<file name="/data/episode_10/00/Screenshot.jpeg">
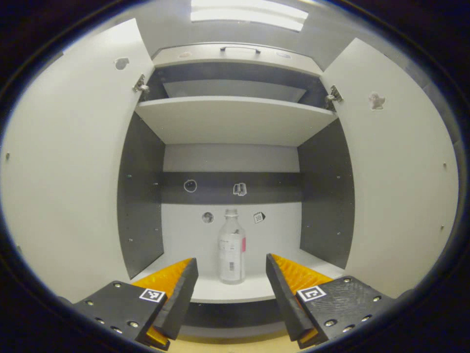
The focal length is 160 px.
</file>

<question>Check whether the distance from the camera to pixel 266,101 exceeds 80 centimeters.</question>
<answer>no</answer>
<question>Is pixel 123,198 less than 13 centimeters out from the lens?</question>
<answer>no</answer>
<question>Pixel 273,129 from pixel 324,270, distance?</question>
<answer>around 50.4 centimeters</answer>
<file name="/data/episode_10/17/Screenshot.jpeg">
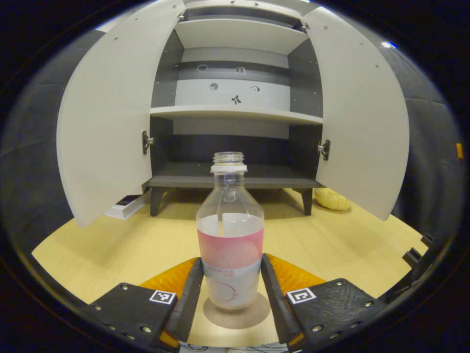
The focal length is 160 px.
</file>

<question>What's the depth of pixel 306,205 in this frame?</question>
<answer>around 47.3 centimeters</answer>
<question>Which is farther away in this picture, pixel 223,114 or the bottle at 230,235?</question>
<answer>pixel 223,114</answer>
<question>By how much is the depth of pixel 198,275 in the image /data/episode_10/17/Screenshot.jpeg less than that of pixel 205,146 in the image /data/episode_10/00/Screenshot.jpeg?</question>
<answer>47.2 centimeters</answer>
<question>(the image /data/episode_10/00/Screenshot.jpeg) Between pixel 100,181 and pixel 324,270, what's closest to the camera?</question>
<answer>pixel 100,181</answer>
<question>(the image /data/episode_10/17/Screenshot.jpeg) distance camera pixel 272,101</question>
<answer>around 63.1 centimeters</answer>
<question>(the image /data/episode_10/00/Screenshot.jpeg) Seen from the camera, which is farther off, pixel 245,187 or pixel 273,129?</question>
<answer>pixel 245,187</answer>
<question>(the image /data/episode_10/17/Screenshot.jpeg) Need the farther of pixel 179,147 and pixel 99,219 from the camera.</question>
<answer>pixel 179,147</answer>
